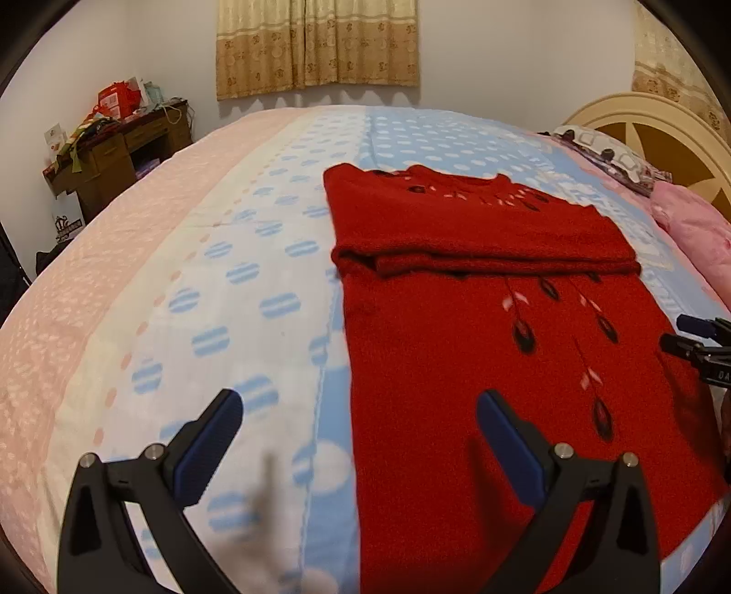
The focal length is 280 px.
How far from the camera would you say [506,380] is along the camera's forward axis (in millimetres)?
144

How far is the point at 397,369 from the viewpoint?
154 mm

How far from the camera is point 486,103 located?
147.1 cm

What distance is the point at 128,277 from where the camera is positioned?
0.215 meters

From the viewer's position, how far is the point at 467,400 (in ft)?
0.452

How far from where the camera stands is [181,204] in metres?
0.321

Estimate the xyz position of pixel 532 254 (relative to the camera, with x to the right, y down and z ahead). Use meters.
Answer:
(0.154, -0.048, 0.209)

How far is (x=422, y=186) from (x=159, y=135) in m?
1.992

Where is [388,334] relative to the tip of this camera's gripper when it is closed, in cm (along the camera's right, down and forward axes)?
(1.9, -2.0, 3.9)

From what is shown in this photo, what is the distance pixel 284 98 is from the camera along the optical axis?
154.4cm

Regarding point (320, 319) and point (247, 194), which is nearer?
point (320, 319)

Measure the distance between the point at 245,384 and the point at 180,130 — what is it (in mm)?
2275

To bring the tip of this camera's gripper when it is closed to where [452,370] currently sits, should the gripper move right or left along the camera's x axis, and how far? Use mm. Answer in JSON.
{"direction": "right", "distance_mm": 54}

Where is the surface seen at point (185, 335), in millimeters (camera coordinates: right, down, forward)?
(-124, 18, 173)

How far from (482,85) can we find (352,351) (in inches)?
87.48

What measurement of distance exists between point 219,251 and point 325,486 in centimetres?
22.1

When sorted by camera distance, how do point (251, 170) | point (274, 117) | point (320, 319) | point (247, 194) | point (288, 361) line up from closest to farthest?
point (288, 361), point (320, 319), point (247, 194), point (251, 170), point (274, 117)

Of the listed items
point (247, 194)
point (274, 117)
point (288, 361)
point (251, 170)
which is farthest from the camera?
point (274, 117)

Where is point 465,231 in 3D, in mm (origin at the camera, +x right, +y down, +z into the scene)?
(96, -69, 229)

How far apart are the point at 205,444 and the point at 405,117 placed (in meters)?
0.939

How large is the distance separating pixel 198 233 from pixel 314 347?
0.208 metres

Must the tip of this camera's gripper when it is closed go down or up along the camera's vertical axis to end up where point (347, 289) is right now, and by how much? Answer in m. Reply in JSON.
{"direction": "up", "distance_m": 0.049}

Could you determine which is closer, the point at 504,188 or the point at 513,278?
the point at 513,278

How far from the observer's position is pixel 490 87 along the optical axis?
4.487ft

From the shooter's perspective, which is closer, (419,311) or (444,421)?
(444,421)

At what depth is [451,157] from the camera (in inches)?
17.44

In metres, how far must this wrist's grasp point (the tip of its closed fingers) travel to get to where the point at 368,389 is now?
0.020
